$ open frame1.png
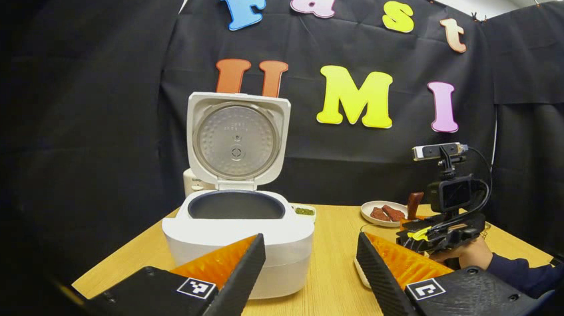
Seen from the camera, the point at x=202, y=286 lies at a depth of 7.8 cm.
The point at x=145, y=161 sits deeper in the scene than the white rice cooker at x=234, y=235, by 51.2 cm.
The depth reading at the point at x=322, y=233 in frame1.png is 55.5 cm.
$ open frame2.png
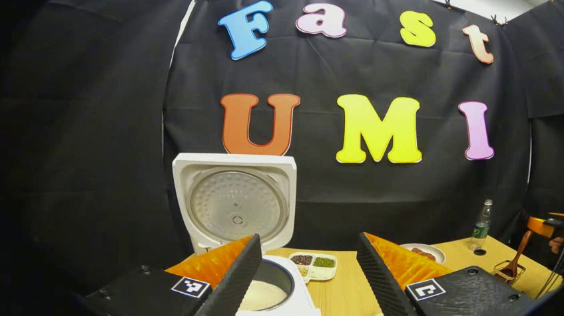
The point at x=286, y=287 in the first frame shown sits 27.4 cm from the camera.
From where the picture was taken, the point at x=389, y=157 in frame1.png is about 85.9 cm away.
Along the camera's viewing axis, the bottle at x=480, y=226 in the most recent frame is 44.5 cm out.
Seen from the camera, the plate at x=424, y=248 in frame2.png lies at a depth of 54.6 cm.
